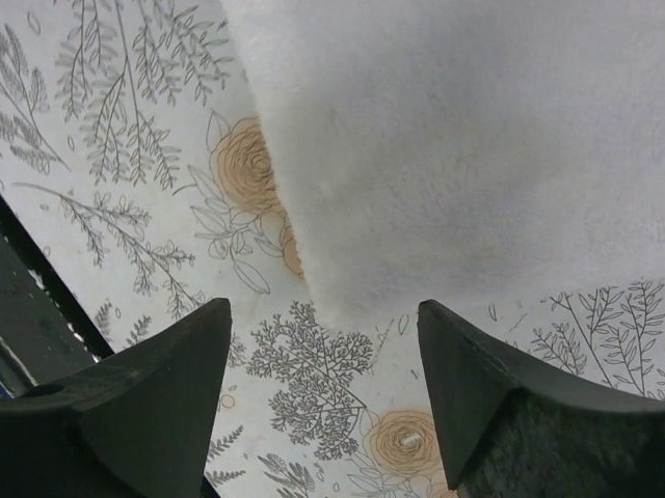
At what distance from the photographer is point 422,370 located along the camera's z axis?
204 millimetres

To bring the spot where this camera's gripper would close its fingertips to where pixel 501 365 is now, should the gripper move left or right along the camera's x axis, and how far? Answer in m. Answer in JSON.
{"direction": "right", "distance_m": 0.036}

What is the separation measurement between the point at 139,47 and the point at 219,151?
0.050m

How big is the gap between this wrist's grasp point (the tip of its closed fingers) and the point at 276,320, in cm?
6.1

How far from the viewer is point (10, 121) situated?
191mm

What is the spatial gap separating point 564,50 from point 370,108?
6.7 centimetres

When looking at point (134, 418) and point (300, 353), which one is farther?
point (300, 353)

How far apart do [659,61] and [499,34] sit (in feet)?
0.168

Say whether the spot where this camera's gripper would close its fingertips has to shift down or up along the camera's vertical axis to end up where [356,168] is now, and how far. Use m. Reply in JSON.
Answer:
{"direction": "up", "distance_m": 0.051}

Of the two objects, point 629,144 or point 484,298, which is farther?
point 484,298

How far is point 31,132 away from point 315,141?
0.409 feet

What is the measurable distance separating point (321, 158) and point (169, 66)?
0.070 metres

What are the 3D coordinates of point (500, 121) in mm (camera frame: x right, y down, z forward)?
(60, -45, 161)

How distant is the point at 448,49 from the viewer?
0.158m

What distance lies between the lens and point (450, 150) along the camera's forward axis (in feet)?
0.556

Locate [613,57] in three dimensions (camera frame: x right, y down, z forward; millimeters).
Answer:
(91, -62, 147)

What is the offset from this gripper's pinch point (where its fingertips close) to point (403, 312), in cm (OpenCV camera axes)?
(3.4, 0.9, 4.7)

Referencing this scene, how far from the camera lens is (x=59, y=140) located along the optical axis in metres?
0.191

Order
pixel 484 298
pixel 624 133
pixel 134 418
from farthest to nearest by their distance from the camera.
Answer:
pixel 484 298 > pixel 624 133 > pixel 134 418

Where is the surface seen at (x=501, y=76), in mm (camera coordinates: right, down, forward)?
(58, -60, 156)

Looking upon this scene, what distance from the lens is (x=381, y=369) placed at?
20.7 centimetres

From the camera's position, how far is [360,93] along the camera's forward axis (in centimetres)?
16.9

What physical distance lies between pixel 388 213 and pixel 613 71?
0.089m

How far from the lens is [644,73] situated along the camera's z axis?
0.485 ft

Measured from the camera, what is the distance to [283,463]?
22.8 cm

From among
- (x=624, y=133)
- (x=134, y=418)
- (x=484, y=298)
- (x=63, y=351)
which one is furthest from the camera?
(x=63, y=351)

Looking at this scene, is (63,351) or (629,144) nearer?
(629,144)
